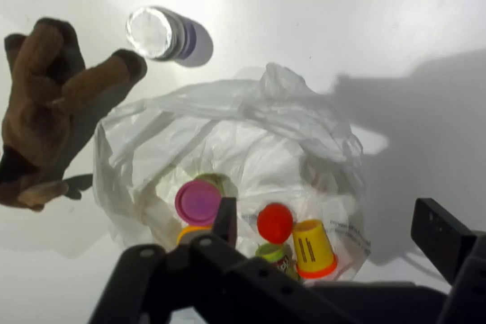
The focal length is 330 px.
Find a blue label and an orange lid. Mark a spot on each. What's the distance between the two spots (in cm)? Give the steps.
Blue label: pixel (156, 34), depth ≈ 27.3 cm
Orange lid: pixel (312, 248), depth ≈ 38.6 cm
Offset across the image ≈ 25.2 cm
Depth offset = 38.6 - 27.3 = 11.3 cm
Distance = sqrt(offset across the image^2 + depth offset^2) = sqrt(25.2^2 + 11.3^2) = 27.6 cm
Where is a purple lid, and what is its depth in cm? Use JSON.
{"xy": [198, 202], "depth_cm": 35.6}
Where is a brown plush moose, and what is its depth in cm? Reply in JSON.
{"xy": [37, 126], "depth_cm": 29.7}
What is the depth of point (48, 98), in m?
0.299
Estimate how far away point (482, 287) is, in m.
0.086
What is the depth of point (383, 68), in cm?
36.0
